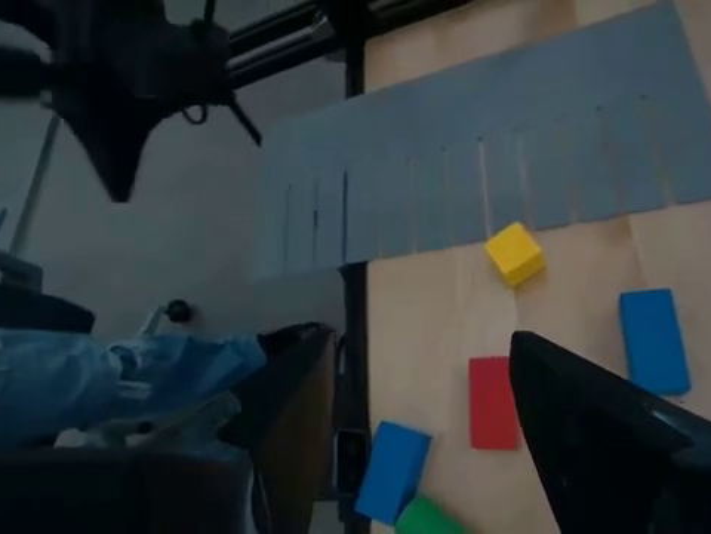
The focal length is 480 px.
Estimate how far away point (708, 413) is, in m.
0.279
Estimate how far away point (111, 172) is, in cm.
34.3
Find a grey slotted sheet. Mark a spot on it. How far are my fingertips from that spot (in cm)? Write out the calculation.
Where the fingertips would meet: at (421, 350), depth ≈ 10.9 cm
Grey slotted sheet: at (551, 135), depth ≈ 38.3 cm
Forward = object depth - fingertip depth = 38.3 - 10.9 = 27.4 cm
Right of the fingertips ≈ 13.1 cm
Down from the fingertips ≈ -12.5 cm
Straight-line distance = √(forward² + right² + down²) = √(27.4² + 13.1² + (-12.5)²) = 32.8 cm
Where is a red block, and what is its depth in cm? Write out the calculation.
Location: (495, 429)
Edges: (492, 356), (495, 448)
Span in the image = √((495 - 492)² + (448 - 356)²) = 92 px
Real span ≈ 5.8 cm
Depth = focal length · real span / span in the image = 480 · 5.8 / 92 = 30.3 cm
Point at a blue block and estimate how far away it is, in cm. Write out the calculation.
Location: (399, 445)
Edges: (367, 467), (418, 482)
Span in the image = √((418 - 367)² + (482 - 467)²) = 53 px
Real span ≈ 3.5 cm
Depth = focal length · real span / span in the image = 480 · 3.5 / 53 = 31.7 cm
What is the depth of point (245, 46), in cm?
55.8
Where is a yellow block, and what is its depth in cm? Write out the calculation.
Location: (514, 251)
Edges: (501, 232), (530, 275)
Span in the image = √((530 - 501)² + (275 - 232)²) = 52 px
Real span ≈ 3.7 cm
Depth = focal length · real span / span in the image = 480 · 3.7 / 52 = 34.2 cm
